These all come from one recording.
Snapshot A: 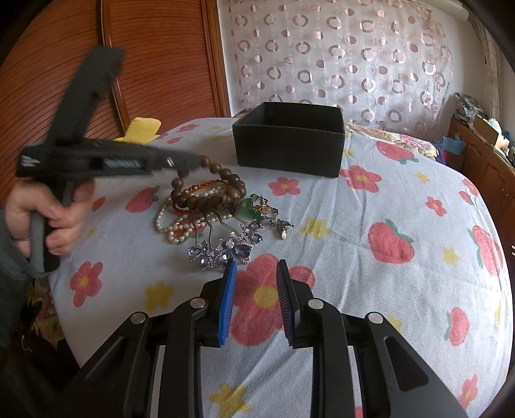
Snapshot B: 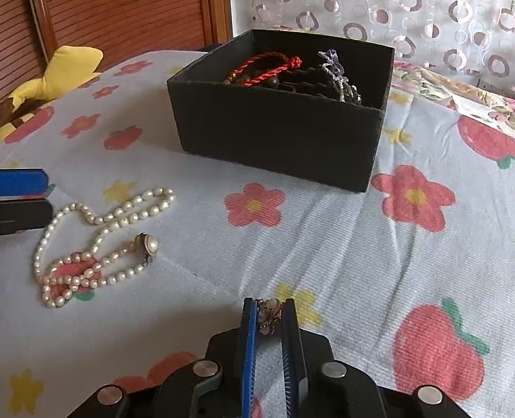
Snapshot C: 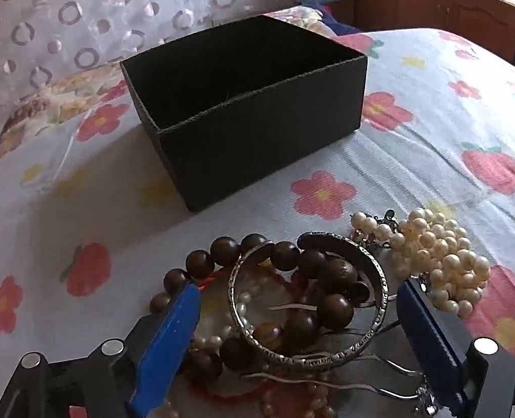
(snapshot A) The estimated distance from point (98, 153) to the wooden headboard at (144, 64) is 95.2 centimeters.
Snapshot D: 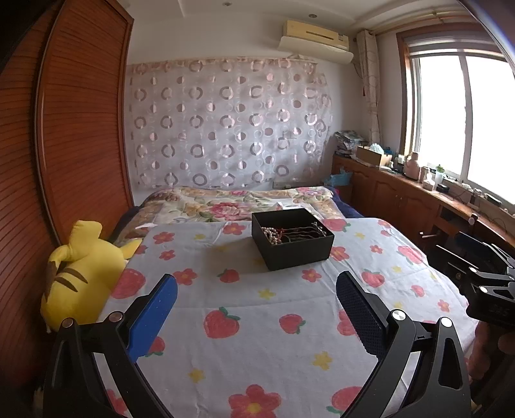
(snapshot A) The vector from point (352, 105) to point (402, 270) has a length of 201.2 centimeters.
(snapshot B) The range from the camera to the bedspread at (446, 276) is 13.2 centimeters.
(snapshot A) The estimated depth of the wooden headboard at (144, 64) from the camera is 61.0 centimeters.
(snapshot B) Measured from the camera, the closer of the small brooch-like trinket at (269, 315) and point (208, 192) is the small brooch-like trinket at (269, 315).
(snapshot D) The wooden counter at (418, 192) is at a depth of 109.5 centimeters.
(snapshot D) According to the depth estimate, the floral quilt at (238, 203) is 132.9 centimeters from the camera.
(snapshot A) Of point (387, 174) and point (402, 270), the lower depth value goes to point (402, 270).
